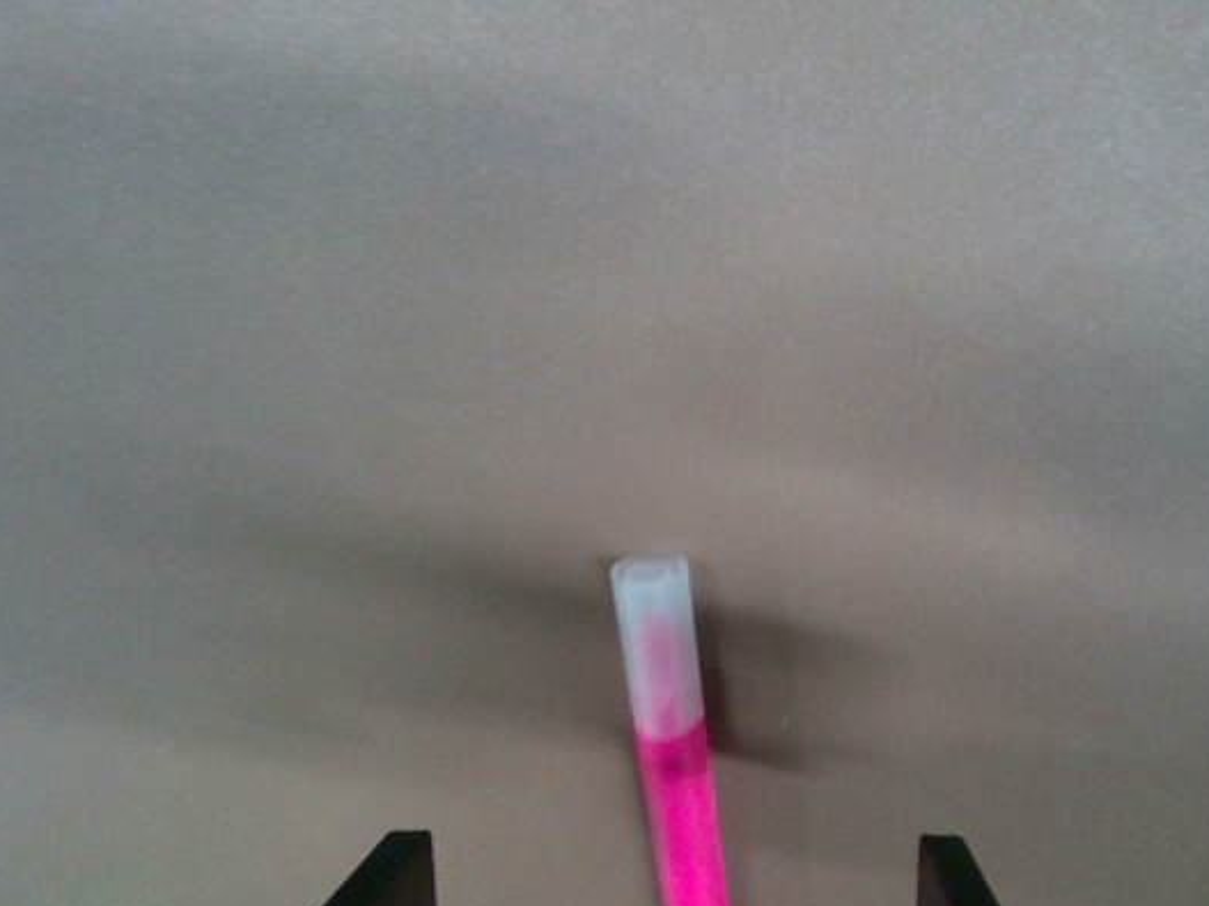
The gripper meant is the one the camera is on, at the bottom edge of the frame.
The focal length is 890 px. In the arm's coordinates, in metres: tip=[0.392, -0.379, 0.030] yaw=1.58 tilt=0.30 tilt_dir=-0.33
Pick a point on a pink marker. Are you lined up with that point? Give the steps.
Pink marker: at (650, 586)
Spot straight below the gripper: (699, 788)
Offset right in the image ≈ -0.009 m
Offset up in the image ≈ 0.048 m
Image right, in the arm's axes = (cos(yaw), sin(yaw)) = (cos(1.58), sin(1.58)) = (-0.009, 1.000)
Image up, in the arm's axes = (-sin(yaw), cos(yaw)) = (-1.000, -0.009)
Move = offset right × image right + offset up × image up = -0.009 × (-0.009, 1.000) + 0.048 × (-1.000, -0.009) = (-0.048, -0.009) m
Goal = tip + move = (0.392, -0.379) + (-0.048, -0.009) = (0.344, -0.388) m
Length of the move = √((-0.048)² + (-0.009)²) = 0.049 m
Lined up (within 0.02 m)? 0.049 ≥ 0.02, so no
